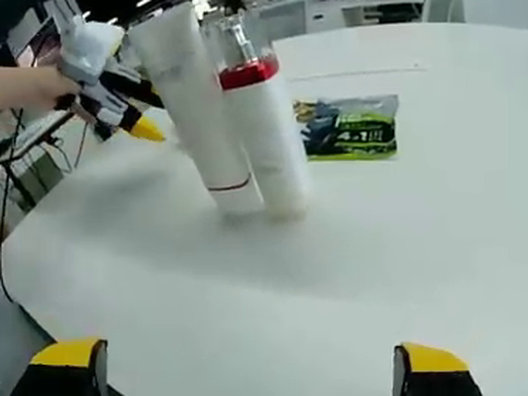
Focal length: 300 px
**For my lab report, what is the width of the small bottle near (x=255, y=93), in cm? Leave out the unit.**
4.2

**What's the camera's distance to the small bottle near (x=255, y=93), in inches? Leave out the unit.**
7.3

